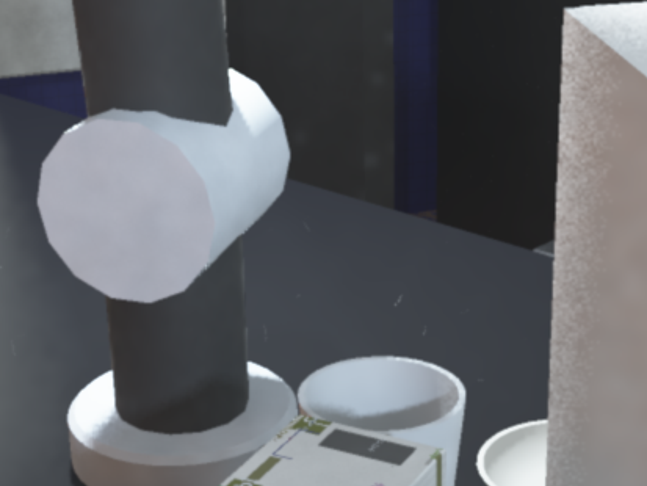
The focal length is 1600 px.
Estimate how far from the lens the spot at pixel column 334, row 388 is. -> 77.7 cm
Estimate how far from the lens the spot at pixel column 149, row 406 is. -> 87.6 cm
Estimate how far from the lens the spot at pixel column 613, row 289 is. -> 59.0 cm
